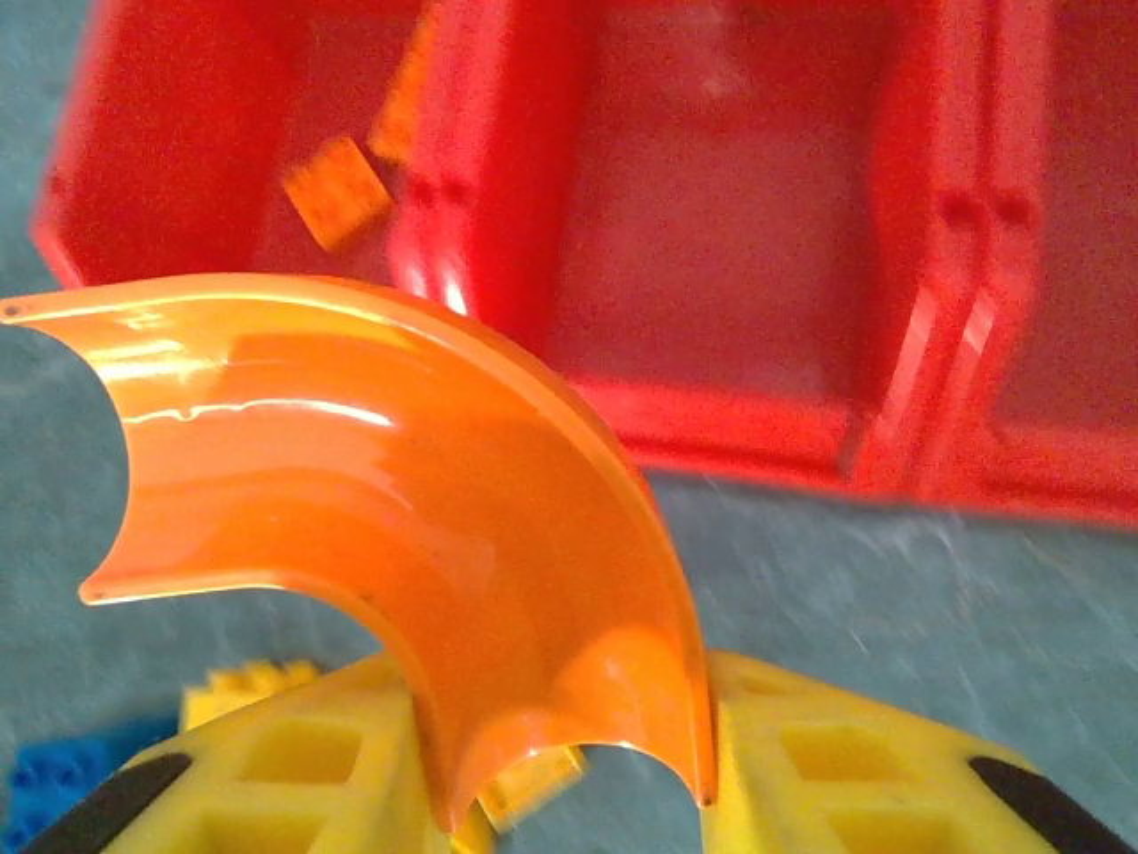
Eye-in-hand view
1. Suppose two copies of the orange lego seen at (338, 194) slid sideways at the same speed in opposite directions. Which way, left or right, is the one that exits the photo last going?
Right
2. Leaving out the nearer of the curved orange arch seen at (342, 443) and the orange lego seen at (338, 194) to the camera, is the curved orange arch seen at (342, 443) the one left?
No
